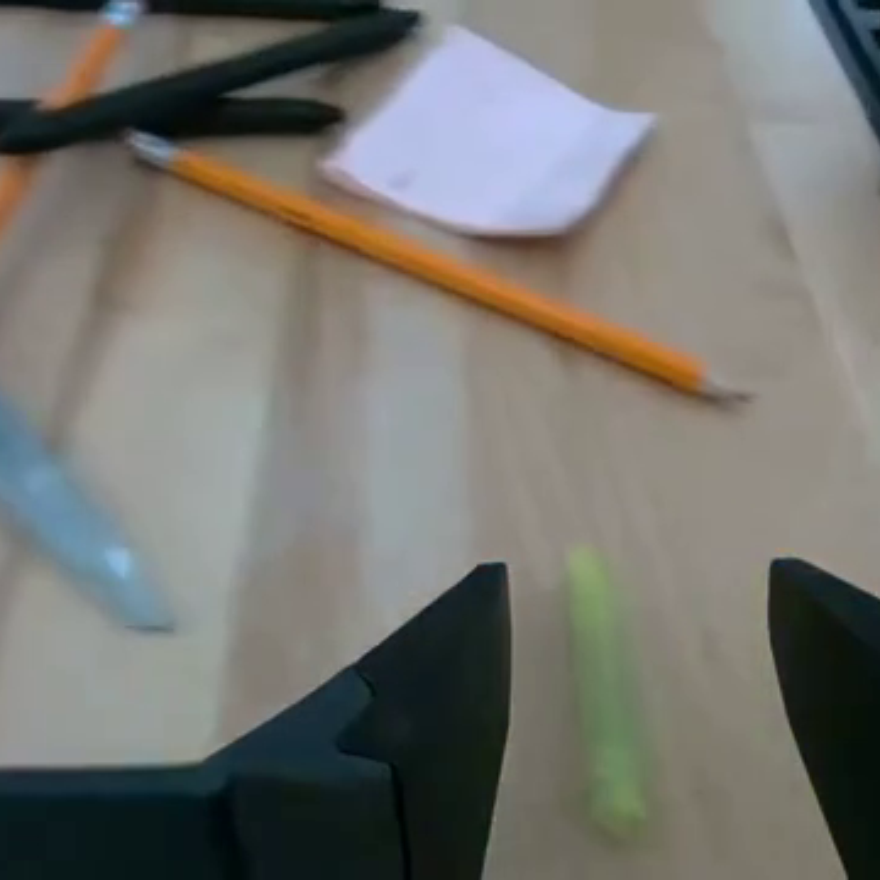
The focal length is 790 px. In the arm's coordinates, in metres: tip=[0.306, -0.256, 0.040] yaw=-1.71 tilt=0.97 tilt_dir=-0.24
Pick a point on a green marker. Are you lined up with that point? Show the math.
Green marker: pixel (605, 685)
Going straight down, the gripper lands at: (583, 692)
Offset right in the picture ~ 0.004 m
Offset up in the picture ~ 0.002 m
Picture right, in the arm's axes = (cos(yaw), sin(yaw)) = (cos(-1.71), sin(-1.71)) = (-0.139, -0.990)
Picture up, in the arm's axes = (-sin(yaw), cos(yaw)) = (0.990, -0.139)
Move = offset right * picture right + offset up * picture up = 0.004 * (-0.139, -0.990) + 0.002 * (0.990, -0.139) = (0.001, -0.004) m
Target = tip + move = (0.306, -0.256) + (0.001, -0.004) = (0.307, -0.260) m
Distance to move = sqrt(0.001**2 + (-0.004)**2) = 0.004 m
Lined up (within 0.02 m)? 0.004 < 0.02, so yes
